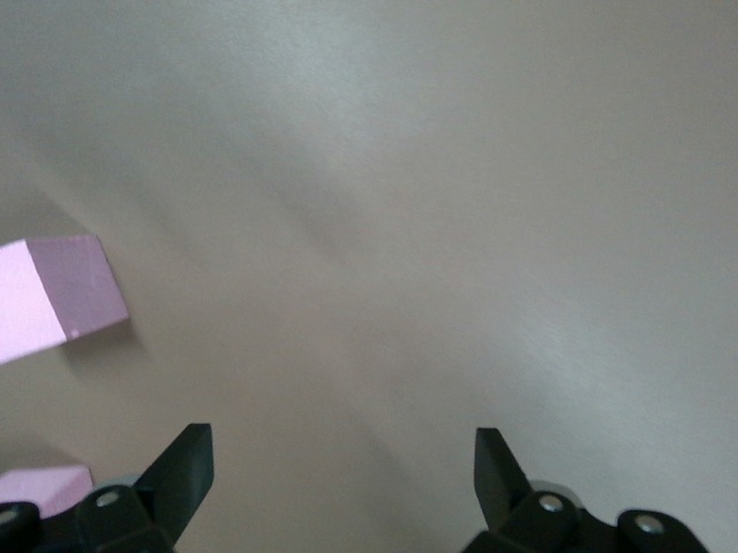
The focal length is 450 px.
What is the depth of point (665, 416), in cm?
30.7
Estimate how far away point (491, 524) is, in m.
0.124
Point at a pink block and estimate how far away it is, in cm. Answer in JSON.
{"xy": [60, 294], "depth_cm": 25.8}
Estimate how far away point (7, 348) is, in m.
0.252
